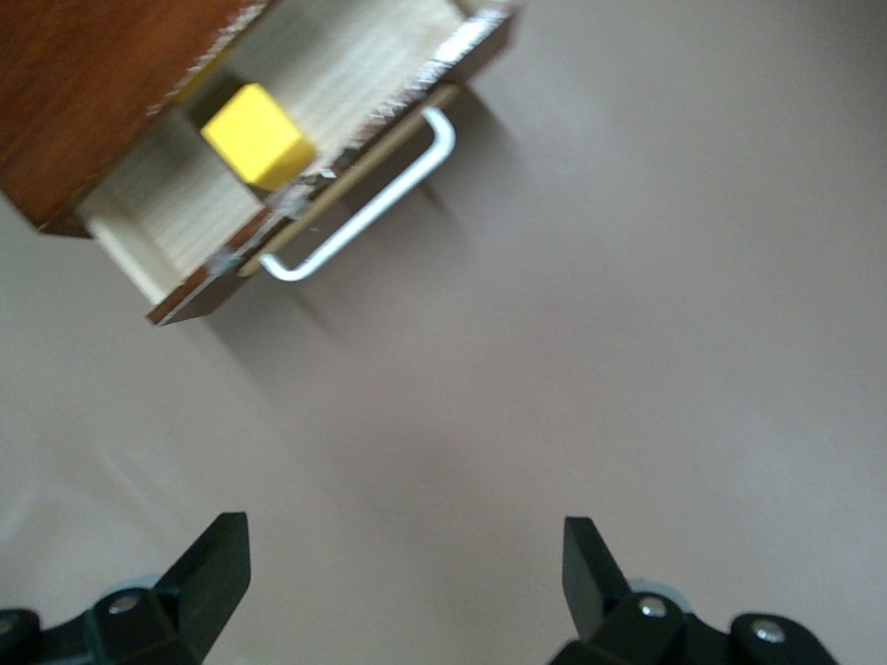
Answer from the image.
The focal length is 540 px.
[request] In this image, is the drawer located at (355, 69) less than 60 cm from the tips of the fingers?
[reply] Yes.
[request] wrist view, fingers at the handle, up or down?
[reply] up
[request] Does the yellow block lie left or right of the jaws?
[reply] left
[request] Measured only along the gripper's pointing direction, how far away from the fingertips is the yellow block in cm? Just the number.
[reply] 22.4
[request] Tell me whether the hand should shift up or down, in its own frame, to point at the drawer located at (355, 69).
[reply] up
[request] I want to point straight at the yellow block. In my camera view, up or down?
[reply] up
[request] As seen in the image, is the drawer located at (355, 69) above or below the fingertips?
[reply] Above.
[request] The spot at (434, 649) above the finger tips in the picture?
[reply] No.
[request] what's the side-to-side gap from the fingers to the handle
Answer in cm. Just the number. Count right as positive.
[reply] +0.9
